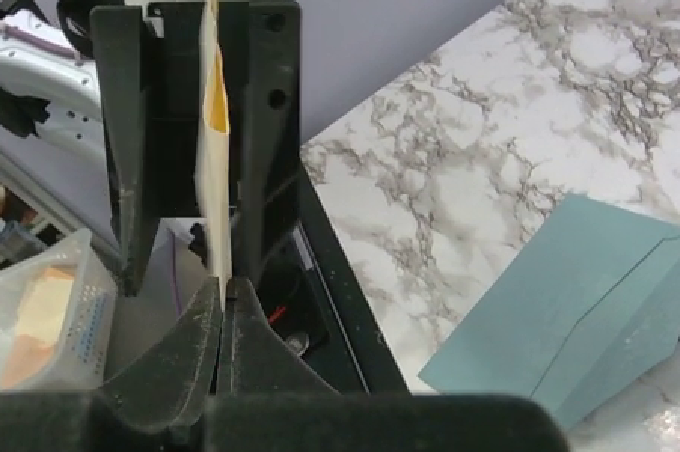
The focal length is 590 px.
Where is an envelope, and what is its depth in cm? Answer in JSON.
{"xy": [588, 306], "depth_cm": 46.6}
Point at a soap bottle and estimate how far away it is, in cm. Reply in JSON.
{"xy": [12, 238], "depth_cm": 95.9}
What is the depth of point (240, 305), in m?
0.120
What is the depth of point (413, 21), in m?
0.840
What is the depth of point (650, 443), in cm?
38.3
